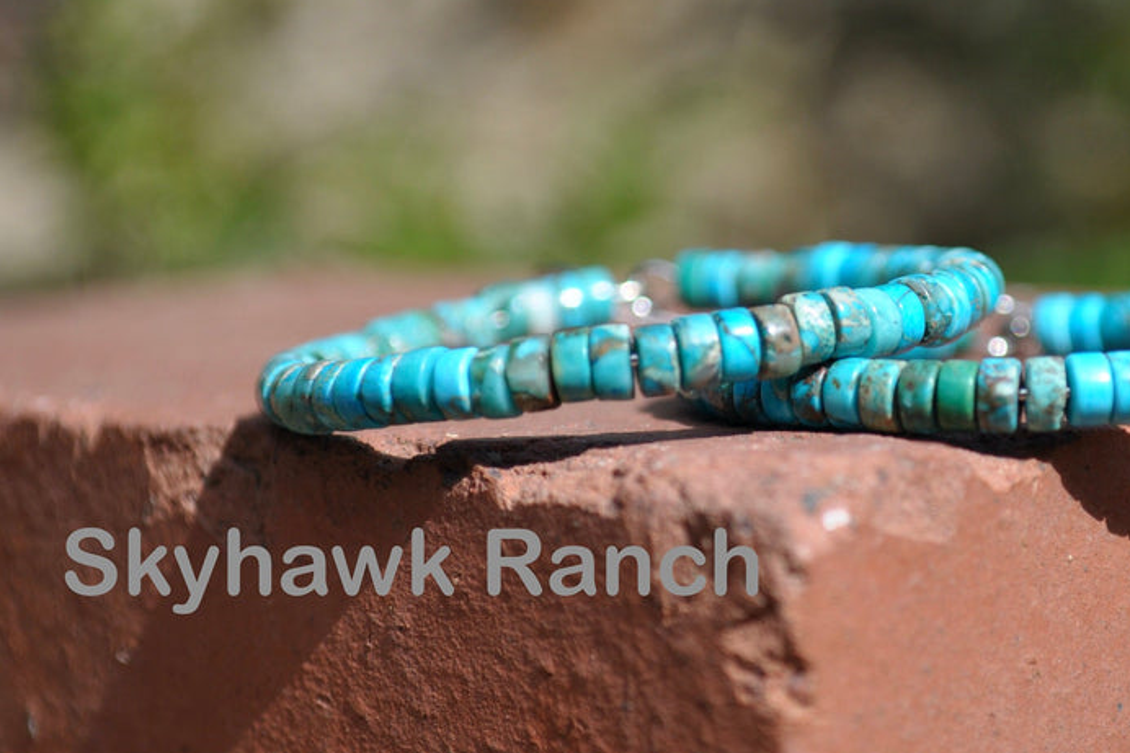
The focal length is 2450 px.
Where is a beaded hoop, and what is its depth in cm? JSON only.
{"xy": [631, 358], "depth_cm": 19.2}
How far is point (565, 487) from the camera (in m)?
0.193
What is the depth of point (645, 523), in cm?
18.7
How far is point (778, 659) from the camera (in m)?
0.183
